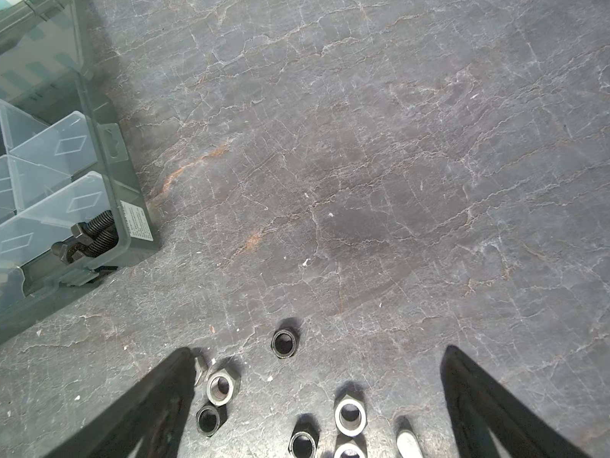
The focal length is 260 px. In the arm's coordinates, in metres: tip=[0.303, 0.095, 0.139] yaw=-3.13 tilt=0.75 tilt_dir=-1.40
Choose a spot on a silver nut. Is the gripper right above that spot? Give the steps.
Silver nut: at (223, 382)
Going straight down, the gripper lands at: (337, 326)
Offset right in the picture: about -0.097 m
Offset up in the picture: about -0.042 m
Picture right, in the arm's axes = (cos(yaw), sin(yaw)) = (cos(-3.13), sin(-3.13)) = (-1.000, -0.012)
Picture up, in the arm's axes = (-sin(yaw), cos(yaw)) = (0.012, -1.000)
Move = offset right * picture right + offset up * picture up = -0.097 * (-1.000, -0.012) + (-0.042) * (0.012, -1.000) = (0.096, 0.043) m
New position = tip + move = (0.303, 0.095) + (0.096, 0.043) = (0.399, 0.138) m
Length of the move = sqrt(0.096^2 + 0.043^2) = 0.105 m
Lined up (within 0.02 m)? 0.105 >= 0.02, so no
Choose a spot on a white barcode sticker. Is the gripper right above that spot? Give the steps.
White barcode sticker: at (139, 231)
Going straight down, the gripper lands at: (337, 326)
Offset right in the picture: about -0.173 m
Offset up in the picture: about 0.077 m
Picture right, in the arm's axes = (cos(yaw), sin(yaw)) = (cos(-3.13), sin(-3.13)) = (-1.000, -0.012)
Picture up, in the arm's axes = (-sin(yaw), cos(yaw)) = (0.012, -1.000)
Move = offset right * picture right + offset up * picture up = -0.173 * (-1.000, -0.012) + 0.077 * (0.012, -1.000) = (0.174, -0.075) m
New position = tip + move = (0.303, 0.095) + (0.174, -0.075) = (0.477, 0.020) m
Length of the move = sqrt(0.174^2 + (-0.075)^2) = 0.189 m
Lined up (within 0.02 m)? 0.189 >= 0.02, so no
